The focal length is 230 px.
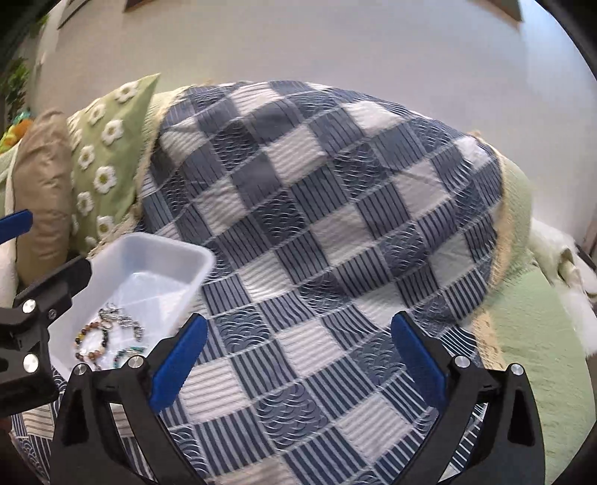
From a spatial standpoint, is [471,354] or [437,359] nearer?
[437,359]

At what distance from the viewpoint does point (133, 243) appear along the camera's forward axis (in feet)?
1.141

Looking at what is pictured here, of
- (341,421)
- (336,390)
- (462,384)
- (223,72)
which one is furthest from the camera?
(223,72)

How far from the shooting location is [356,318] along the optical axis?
0.352 meters

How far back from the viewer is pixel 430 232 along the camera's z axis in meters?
0.326

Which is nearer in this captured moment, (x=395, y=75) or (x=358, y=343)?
(x=358, y=343)

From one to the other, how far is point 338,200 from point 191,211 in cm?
25.2

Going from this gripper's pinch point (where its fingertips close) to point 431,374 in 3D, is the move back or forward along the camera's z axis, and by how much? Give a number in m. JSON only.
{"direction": "back", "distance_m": 0.066}

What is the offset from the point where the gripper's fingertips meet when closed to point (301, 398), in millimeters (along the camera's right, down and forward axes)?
(4, 146, 106)

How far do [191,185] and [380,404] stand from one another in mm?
442

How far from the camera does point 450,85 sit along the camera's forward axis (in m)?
0.366

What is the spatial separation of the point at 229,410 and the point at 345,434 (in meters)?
0.136

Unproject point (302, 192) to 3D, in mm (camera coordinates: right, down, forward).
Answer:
(8, -84, 344)

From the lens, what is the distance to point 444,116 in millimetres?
410

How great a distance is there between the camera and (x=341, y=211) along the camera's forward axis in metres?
0.345

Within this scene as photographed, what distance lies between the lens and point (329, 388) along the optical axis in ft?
0.819

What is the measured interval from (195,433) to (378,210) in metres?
0.390

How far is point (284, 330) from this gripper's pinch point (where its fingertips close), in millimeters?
208

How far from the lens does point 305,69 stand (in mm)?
425

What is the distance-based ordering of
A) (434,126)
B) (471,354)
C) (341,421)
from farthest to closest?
(434,126), (471,354), (341,421)

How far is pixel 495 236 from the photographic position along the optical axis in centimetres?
30.4

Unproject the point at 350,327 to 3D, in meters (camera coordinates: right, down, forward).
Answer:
(0.083, 0.123, 0.335)

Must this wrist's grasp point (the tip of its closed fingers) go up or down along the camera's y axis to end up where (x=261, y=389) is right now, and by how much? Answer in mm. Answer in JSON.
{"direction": "down", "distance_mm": 135}

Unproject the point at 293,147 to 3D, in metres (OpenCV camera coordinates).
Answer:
(-0.005, -0.154, 0.330)

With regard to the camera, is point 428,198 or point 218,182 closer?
point 428,198

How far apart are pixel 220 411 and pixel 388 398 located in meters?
0.211
